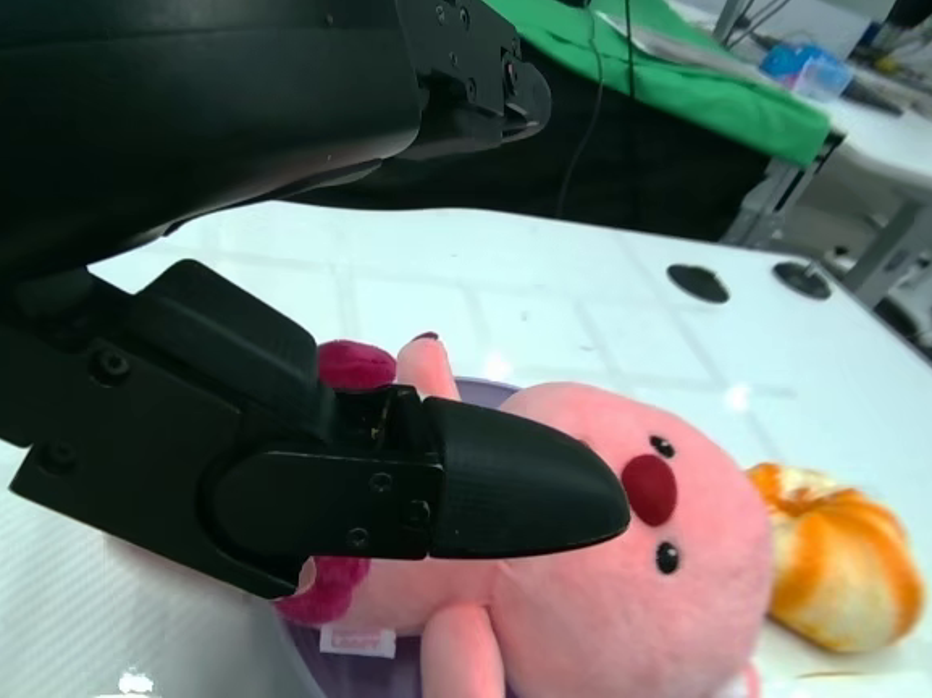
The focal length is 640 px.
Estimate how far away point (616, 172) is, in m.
0.87
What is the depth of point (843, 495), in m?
0.34
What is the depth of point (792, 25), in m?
1.59
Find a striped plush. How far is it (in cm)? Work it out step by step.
Position in the image: (835, 569)
Edges: (827, 477), (855, 652)
Span in the image = √((855 - 827)² + (652 - 477)²) = 177 px
Real span ≈ 9.0 cm
Distance from the camera = focal length · real span / span in the image = 640 · 9.0 / 177 = 32.5 cm
